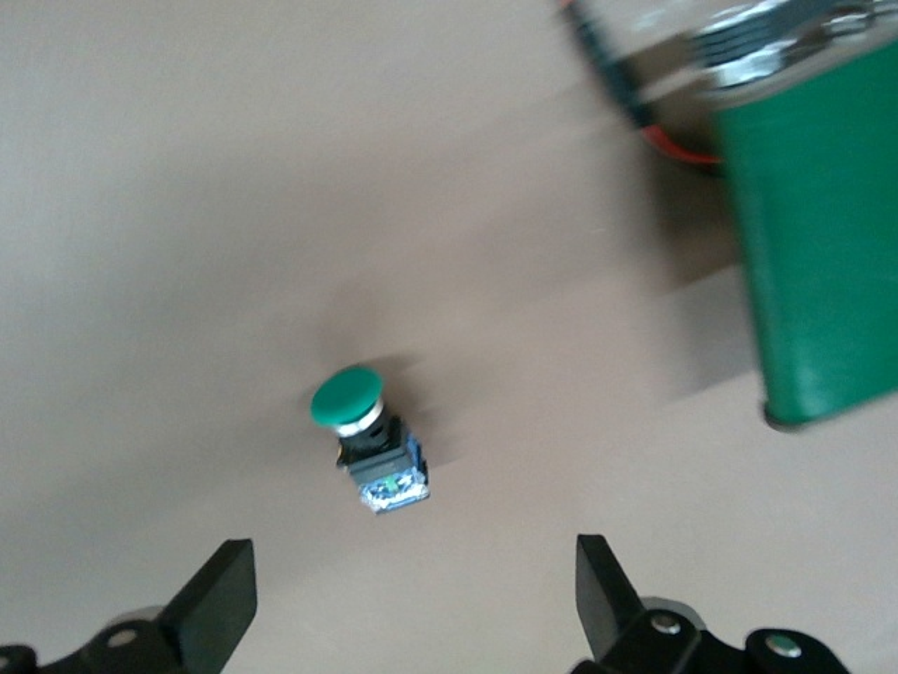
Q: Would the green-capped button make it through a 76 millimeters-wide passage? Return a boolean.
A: True
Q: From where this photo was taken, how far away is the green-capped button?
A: 271 millimeters
